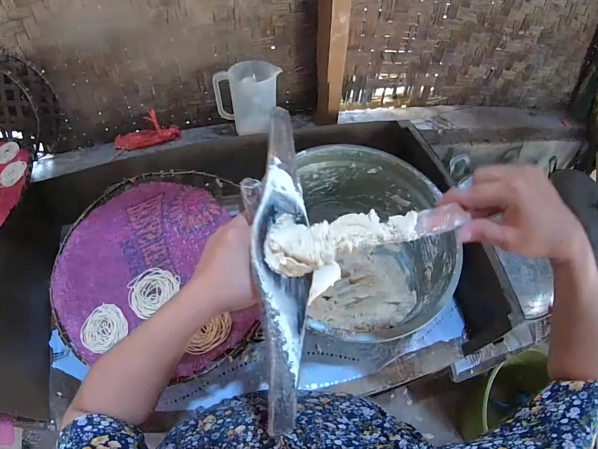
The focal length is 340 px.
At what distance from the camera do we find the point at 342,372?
0.623 metres

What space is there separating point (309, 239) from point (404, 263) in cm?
56.7

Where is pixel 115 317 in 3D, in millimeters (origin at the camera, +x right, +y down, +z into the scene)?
(-268, 144, 438)

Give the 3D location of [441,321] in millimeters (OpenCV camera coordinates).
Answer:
(325, 213, 689)

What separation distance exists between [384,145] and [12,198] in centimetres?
86.9

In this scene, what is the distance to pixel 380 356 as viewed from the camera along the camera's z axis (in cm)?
64.1

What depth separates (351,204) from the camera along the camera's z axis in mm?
835

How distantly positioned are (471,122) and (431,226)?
0.865 meters

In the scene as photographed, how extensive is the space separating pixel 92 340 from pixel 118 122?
0.598 m

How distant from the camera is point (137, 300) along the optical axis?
18.18 inches

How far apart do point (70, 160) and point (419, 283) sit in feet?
3.090

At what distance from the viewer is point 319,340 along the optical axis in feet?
2.139

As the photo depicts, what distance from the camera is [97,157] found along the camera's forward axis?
77.9 centimetres

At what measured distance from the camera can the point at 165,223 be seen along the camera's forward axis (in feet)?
1.779

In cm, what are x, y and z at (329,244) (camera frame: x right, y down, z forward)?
(2.4, 1.6, 26.0)

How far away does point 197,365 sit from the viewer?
41.9 centimetres

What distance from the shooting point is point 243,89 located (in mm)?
770

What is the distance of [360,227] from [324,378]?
1.498 feet
